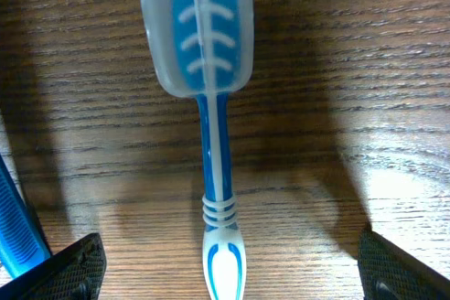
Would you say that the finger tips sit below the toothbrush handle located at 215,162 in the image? Yes.
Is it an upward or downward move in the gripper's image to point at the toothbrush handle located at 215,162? Up, as the camera sees it.
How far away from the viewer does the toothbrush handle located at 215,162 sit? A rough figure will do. It's roughly 7 centimeters from the lens.
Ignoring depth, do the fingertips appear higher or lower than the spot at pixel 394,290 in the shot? In the shot, the fingertips appear higher than the spot at pixel 394,290.
